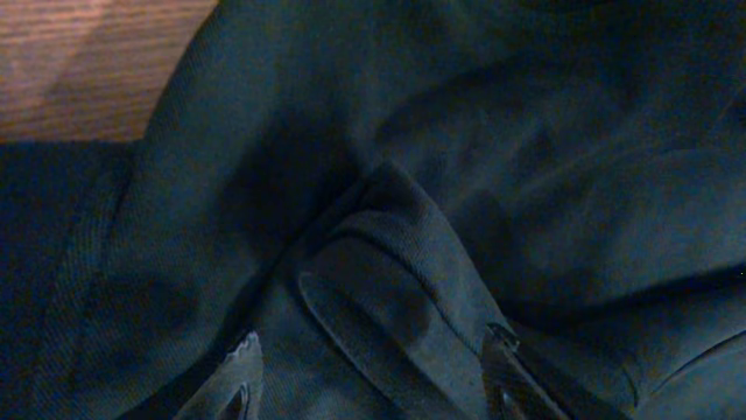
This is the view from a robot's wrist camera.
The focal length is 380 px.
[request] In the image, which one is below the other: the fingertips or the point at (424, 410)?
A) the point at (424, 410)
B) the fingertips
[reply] A
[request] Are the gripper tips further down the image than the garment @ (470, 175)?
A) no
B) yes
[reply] B
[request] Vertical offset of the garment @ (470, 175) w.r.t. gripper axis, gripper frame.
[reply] Up: 1.8 cm
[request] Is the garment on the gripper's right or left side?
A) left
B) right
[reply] B
